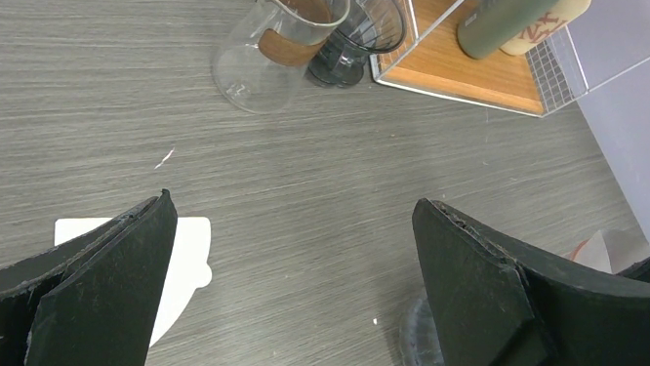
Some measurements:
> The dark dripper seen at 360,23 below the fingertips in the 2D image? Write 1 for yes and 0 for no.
0
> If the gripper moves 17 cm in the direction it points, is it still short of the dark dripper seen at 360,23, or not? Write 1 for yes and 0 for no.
1
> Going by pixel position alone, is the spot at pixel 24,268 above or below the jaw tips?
Below
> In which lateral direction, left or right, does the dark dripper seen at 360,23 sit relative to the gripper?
Right
